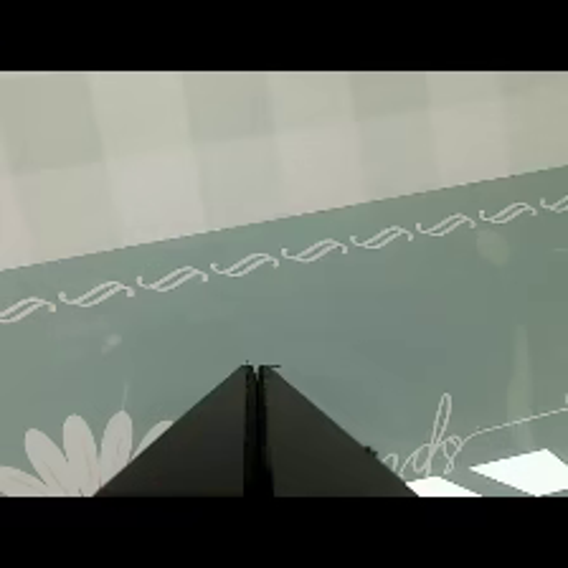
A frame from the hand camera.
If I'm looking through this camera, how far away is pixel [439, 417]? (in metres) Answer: 0.329
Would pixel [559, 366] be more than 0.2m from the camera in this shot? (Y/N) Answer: Y
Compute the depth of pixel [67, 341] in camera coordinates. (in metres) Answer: 0.280
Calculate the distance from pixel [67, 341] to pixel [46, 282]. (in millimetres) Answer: 28
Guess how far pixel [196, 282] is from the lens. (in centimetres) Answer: 29.0
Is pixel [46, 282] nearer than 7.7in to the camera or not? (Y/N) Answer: N
